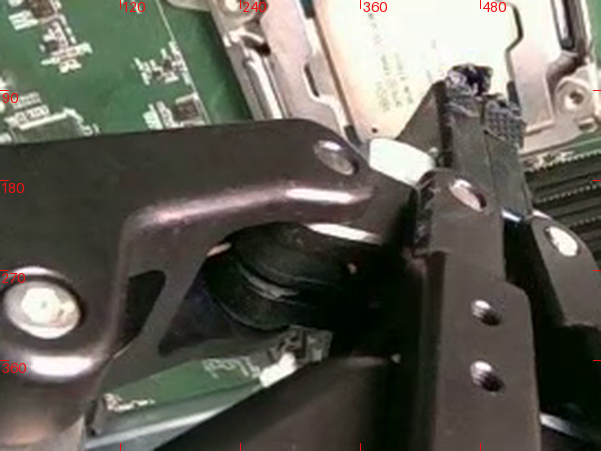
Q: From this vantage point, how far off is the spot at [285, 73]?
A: It's about 20.4 centimetres away.
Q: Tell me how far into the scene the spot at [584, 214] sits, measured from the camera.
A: That's 22.9 centimetres.
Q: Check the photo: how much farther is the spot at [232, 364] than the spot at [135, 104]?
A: by 4.4 centimetres
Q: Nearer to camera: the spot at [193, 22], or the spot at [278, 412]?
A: Going with the spot at [278, 412].
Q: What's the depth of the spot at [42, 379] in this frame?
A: The depth is 7.2 centimetres.
